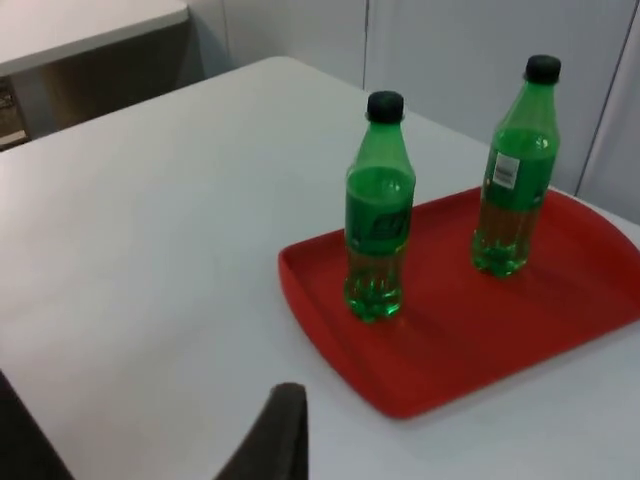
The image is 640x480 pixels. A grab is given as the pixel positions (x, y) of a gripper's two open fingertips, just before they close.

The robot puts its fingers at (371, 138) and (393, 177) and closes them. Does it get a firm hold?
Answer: No

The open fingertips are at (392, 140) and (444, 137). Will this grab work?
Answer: No

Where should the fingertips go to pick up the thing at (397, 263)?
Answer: [[359, 136], [410, 133]]

